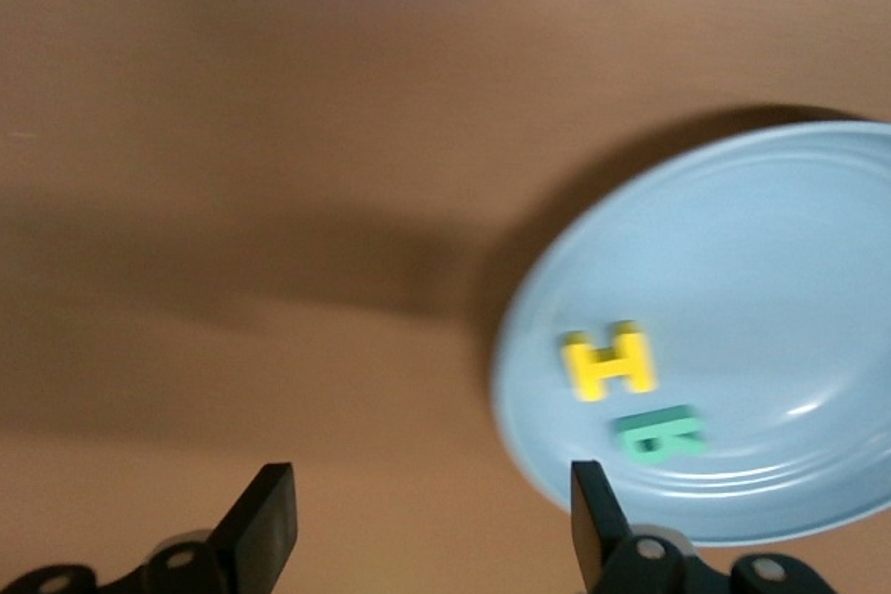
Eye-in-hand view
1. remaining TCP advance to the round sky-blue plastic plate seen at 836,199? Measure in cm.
4.6 centimeters
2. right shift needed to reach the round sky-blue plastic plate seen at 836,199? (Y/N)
Y
